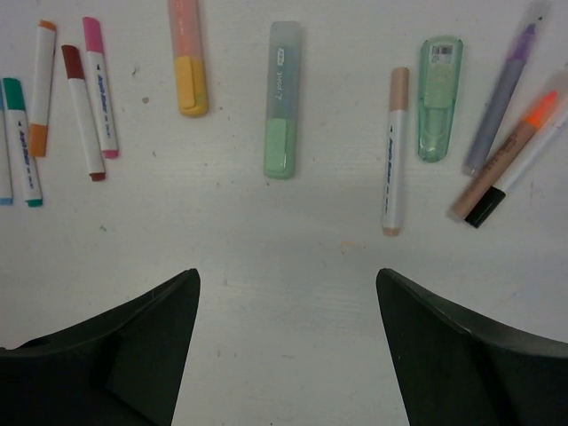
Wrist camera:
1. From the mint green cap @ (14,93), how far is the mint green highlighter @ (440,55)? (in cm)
Roughly 37.4 centimetres
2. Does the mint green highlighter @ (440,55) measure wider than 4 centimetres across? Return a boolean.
False
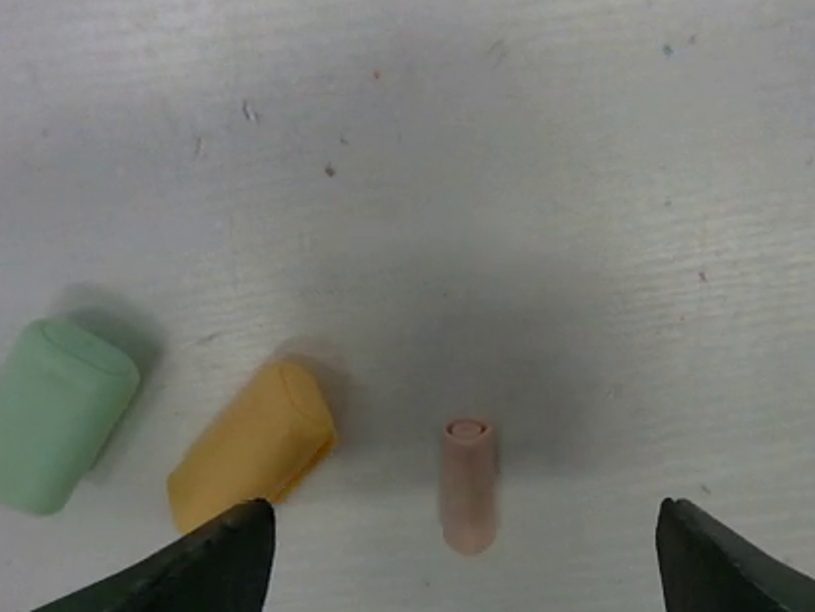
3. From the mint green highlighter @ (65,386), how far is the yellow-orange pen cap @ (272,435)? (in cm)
Roughly 4.1 centimetres
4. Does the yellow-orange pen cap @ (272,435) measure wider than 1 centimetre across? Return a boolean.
True
